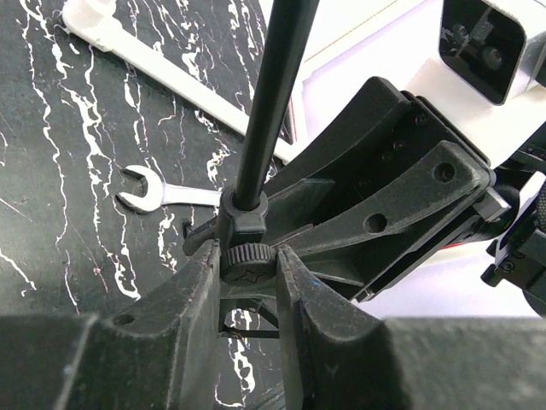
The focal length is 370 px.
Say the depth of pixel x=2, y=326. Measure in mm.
32 millimetres
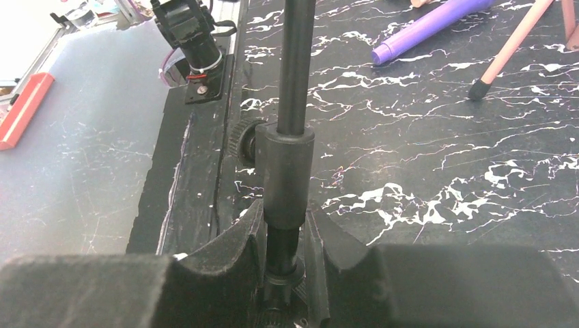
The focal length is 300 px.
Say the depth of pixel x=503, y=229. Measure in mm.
303 millimetres
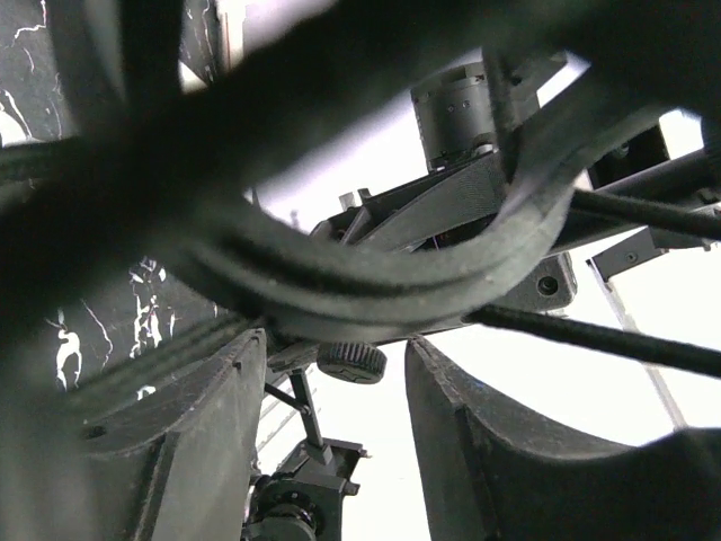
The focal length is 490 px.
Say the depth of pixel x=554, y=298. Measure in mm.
200 millimetres
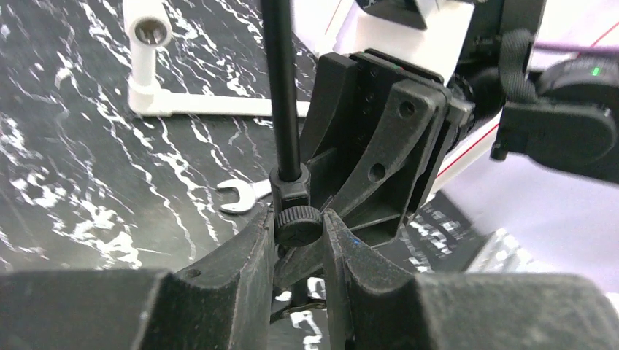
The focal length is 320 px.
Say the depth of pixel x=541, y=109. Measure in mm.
178 millimetres
